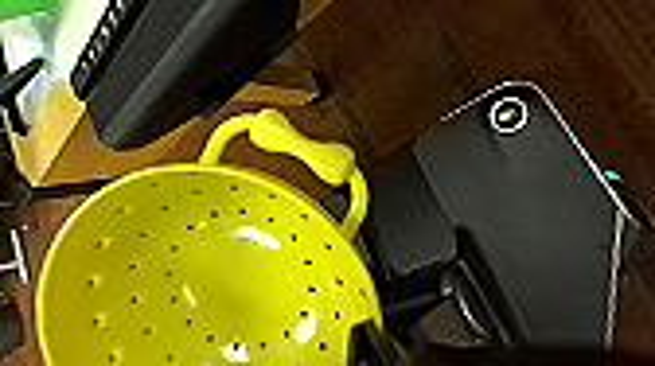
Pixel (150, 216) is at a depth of 15.4cm.
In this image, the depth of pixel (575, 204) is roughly 50.3cm.
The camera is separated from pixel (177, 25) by 22.9cm.
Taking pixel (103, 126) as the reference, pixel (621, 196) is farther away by 17.5cm.
